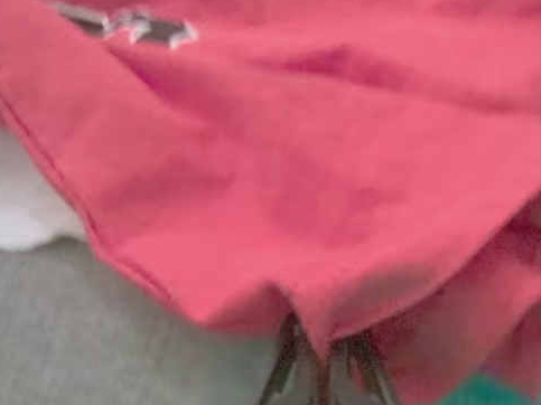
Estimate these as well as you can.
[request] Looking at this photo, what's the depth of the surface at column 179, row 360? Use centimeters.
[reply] 13.3 centimeters.
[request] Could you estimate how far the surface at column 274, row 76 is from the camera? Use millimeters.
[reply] 172 millimeters.
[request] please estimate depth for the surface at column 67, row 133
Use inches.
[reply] 6.5 inches.
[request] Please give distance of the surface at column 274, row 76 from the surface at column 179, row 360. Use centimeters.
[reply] 8.9 centimeters.
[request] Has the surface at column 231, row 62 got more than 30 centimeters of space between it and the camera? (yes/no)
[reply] No.
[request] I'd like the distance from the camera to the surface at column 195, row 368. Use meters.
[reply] 0.131 meters.
